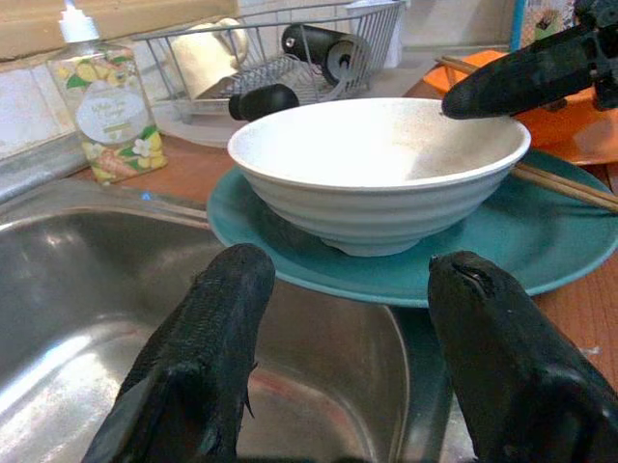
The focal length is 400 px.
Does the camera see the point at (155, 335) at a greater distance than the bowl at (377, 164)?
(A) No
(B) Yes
A
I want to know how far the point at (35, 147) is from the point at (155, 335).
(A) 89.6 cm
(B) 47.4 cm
B
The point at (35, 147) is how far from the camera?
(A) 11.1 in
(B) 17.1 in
B
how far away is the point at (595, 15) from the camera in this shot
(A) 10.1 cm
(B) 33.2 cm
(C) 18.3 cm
C
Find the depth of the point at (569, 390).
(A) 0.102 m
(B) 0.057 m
B
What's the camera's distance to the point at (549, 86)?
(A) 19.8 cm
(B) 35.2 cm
A
